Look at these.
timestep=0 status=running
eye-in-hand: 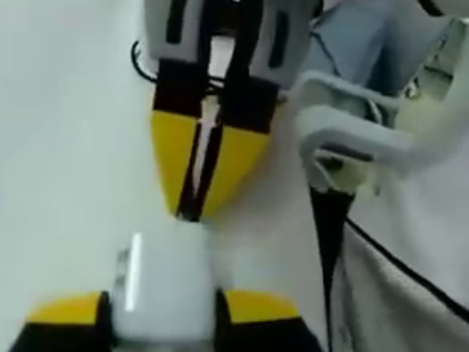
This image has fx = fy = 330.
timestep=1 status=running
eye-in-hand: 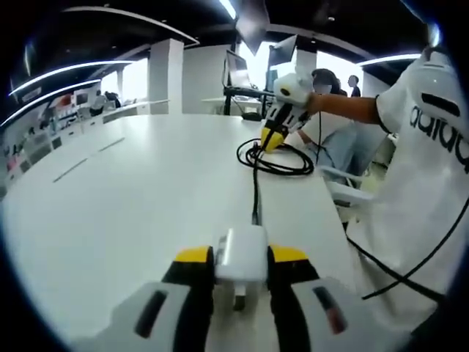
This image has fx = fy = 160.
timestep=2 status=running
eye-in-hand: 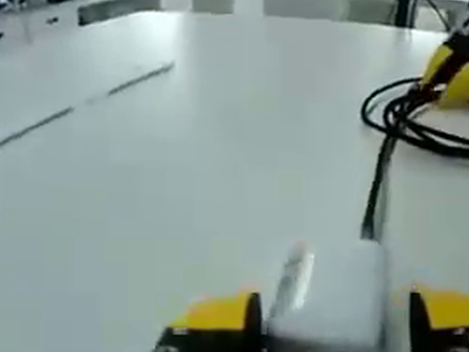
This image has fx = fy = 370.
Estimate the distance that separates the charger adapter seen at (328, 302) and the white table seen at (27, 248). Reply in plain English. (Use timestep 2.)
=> 176 mm or so.
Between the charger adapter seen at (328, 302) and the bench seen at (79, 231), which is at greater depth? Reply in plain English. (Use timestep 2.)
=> My answer is the bench.
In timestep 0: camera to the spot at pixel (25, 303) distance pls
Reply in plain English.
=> Close to 111 mm.
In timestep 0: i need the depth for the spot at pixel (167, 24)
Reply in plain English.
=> 128 mm, roughly.
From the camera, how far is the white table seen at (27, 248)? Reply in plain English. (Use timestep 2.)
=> I'd say 191 mm.
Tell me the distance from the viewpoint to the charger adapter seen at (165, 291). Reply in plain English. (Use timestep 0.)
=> That's 103 mm.
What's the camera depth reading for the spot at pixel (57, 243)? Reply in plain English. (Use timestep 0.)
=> About 137 mm from the camera.
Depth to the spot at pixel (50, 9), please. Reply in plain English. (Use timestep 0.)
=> The spot at pixel (50, 9) sits about 362 mm away.
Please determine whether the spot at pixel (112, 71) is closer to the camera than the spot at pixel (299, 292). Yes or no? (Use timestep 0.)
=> No.
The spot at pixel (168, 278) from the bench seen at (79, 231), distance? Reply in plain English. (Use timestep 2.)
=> approx 70 mm
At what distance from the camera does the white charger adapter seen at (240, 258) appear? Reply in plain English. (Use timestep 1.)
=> Maybe 89 mm.
